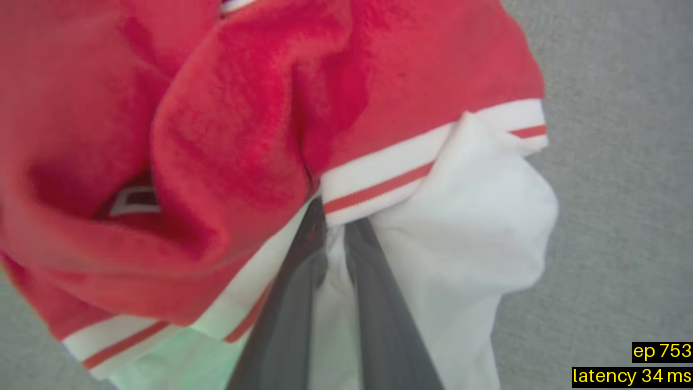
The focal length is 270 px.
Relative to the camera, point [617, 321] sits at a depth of one hundred one millimetres.
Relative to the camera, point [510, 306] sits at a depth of one hundred two millimetres.
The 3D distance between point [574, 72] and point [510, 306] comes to ninety-nine millimetres.
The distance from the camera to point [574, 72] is one hundred seven millimetres.
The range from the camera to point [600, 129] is one hundred five millimetres.
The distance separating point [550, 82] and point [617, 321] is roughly one hundred one millimetres.
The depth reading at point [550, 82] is one hundred seven millimetres.
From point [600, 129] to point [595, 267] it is fifty-six millimetres.
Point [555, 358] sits one hundred one millimetres from the camera.
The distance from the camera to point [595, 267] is one hundred two millimetres.
